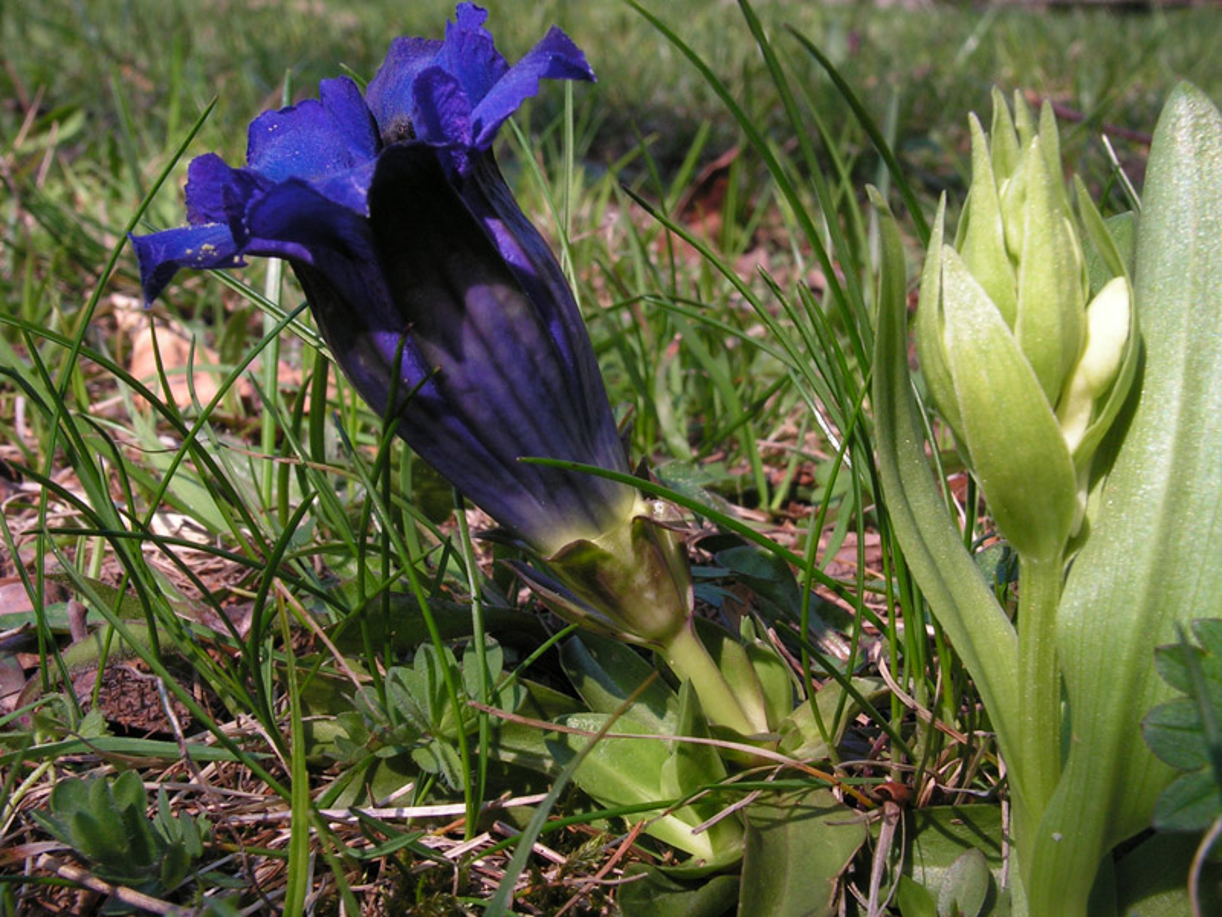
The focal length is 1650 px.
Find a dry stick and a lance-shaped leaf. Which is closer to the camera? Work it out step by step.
Dry stick: at (682, 737), depth ≈ 19.8 cm
Lance-shaped leaf: at (1007, 421), depth ≈ 17.3 cm
Compare the depths: 17.3 < 19.8
Closer: lance-shaped leaf
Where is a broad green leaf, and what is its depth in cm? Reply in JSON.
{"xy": [932, 514], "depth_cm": 18.4}
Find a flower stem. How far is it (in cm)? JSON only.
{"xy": [1037, 685], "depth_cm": 18.2}
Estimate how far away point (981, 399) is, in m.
0.174
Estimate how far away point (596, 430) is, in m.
0.201
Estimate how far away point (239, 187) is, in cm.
17.4
